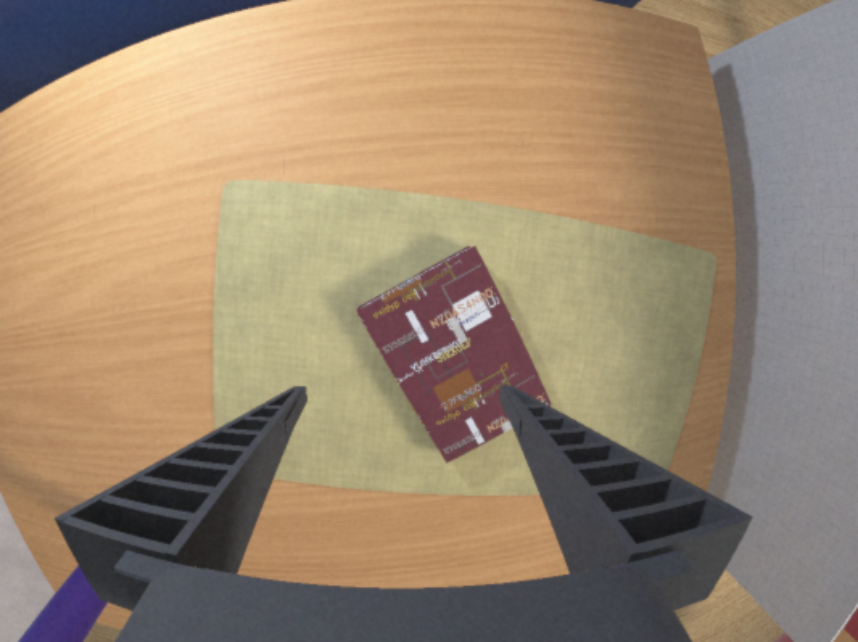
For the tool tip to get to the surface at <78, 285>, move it 37.9 centimeters left, 1.7 centimeters up and 22.3 centimeters forward.
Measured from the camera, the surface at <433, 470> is 42.1 centimeters away.
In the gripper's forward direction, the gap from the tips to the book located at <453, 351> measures 21.1 centimeters.
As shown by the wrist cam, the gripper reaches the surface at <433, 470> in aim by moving down.
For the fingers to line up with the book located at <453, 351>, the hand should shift 4.6 centimeters right.
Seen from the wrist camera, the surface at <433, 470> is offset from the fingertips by 3.4 centimeters right.
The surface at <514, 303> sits 26.8 centimeters from the gripper's fingertips.
